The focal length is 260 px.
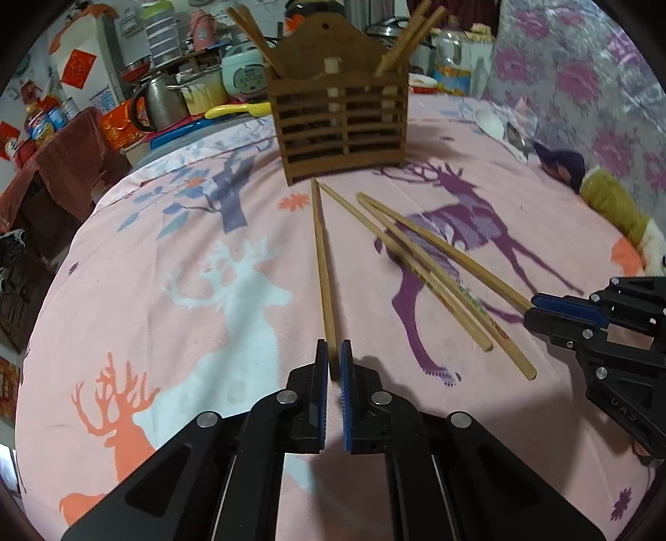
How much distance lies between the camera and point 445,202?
22.5 cm

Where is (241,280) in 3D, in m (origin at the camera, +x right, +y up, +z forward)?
(-0.068, 0.002, 0.178)

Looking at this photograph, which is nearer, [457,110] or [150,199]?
[150,199]

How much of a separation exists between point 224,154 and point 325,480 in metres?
0.428

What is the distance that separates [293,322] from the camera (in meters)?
0.156

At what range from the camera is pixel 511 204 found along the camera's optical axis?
21.7cm

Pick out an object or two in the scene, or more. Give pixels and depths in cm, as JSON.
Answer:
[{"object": "kettle", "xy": [160, 100], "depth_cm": 55.9}, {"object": "slatted wooden holder", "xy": [341, 125], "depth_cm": 22.7}, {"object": "pink deer-print cloth", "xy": [208, 233], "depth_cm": 21.4}]

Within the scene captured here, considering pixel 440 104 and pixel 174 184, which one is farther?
pixel 440 104

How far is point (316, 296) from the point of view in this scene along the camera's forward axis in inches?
6.58

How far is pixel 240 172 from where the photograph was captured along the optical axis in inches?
10.86

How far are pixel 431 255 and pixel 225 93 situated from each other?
2.978 feet

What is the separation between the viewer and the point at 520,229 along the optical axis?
0.640ft

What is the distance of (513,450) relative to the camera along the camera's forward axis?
0.308ft

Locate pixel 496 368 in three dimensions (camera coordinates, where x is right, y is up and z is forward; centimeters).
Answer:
(9.8, -5.2, 12.6)

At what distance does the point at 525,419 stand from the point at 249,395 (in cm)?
16.3

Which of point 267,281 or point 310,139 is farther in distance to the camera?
point 310,139

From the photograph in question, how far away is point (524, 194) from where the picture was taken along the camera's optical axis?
0.228 meters

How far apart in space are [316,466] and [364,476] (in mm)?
24
